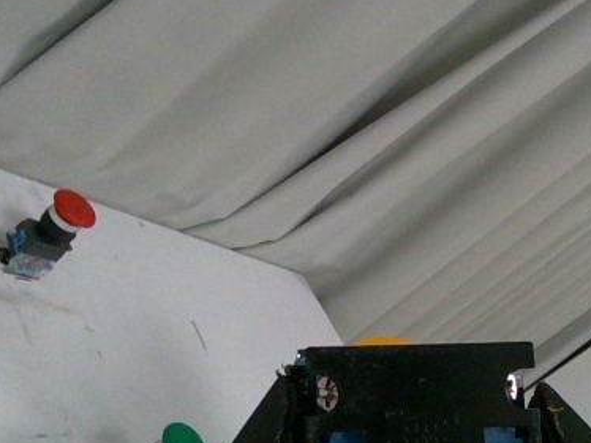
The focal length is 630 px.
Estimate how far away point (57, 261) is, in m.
0.56
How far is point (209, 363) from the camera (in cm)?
66.3
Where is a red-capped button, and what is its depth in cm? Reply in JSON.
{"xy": [71, 206], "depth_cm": 49.9}
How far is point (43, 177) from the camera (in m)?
0.61
